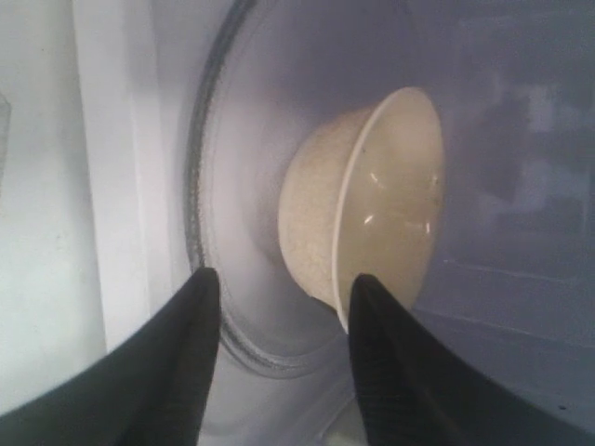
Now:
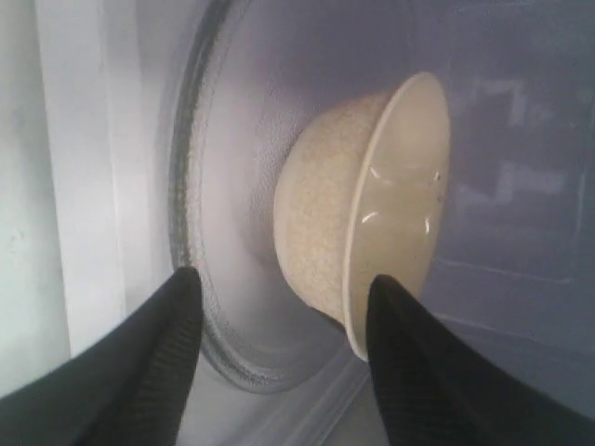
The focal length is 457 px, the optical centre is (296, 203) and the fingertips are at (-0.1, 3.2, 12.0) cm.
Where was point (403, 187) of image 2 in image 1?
[399, 190]
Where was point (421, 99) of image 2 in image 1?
[407, 111]
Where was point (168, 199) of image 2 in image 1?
[184, 201]
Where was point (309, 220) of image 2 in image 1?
[304, 219]
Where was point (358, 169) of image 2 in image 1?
[343, 173]
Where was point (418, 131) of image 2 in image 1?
[411, 139]
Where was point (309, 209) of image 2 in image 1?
[304, 209]
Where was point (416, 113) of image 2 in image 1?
[407, 123]
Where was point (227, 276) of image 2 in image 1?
[238, 269]
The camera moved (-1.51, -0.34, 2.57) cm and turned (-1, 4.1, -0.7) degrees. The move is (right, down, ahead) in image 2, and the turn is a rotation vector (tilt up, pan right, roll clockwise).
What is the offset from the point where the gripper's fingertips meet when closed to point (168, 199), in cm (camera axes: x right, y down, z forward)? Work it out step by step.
In image 1: (184, 201)
Lens distortion: small
With the camera's turn undone = (184, 201) rotated by (1, -4.1, 0.7) degrees = (149, 191)
Parallax in x = 149 - 168 = -19 px
Pixels from centre = 149 - 296 = -147 px
Depth = (focal length * move right - pixels from centre * move ahead) / parallax = (457 * (-1.51) - (-147) * 2.57) / (-19) = (-690.07 - (-377.79)) / (-19) = -312.28 / (-19) = 16.4 cm
Right of the camera = (x - centre x) * depth / focal length = (168 - 296) * 16.4 / 457 = -4.6 cm
Down from the camera = (y - centre y) * depth / focal length = (199 - 203) * 16.4 / 457 = -0.1 cm
Offset = (right, down, depth) - fingertips = (-4.6, -0.1, 16.4) - (-0.1, 3.2, 12.0) = (-4.5, -3.3, 4.4) cm
Would closing now pinch that exact spot? no
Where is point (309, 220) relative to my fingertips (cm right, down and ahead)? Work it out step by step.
In image 1: (304, 219)
Lens distortion: small
With the camera's turn undone = (304, 219) rotated by (1, -4.1, 0.7) degrees = (271, 211)
Parallax in x = 271 - 309 = -38 px
Pixels from centre = 271 - 296 = -25 px
Depth = (focal length * move right - pixels from centre * move ahead) / parallax = (457 * (-1.51) - (-25) * 2.57) / (-38) = (-690.07 - (-64.25)) / (-38) = -625.82 / (-38) = 16.5 cm
Right of the camera = (x - centre x) * depth / focal length = (309 - 296) * 16.5 / 457 = 0.5 cm
Down from the camera = (y - centre y) * depth / focal length = (220 - 203) * 16.5 / 457 = 0.6 cm
Offset = (right, down, depth) - fingertips = (0.5, 0.6, 16.5) - (-0.1, 3.2, 12.0) = (0.6, -2.6, 4.5) cm
Would closing now pinch that exact spot? no
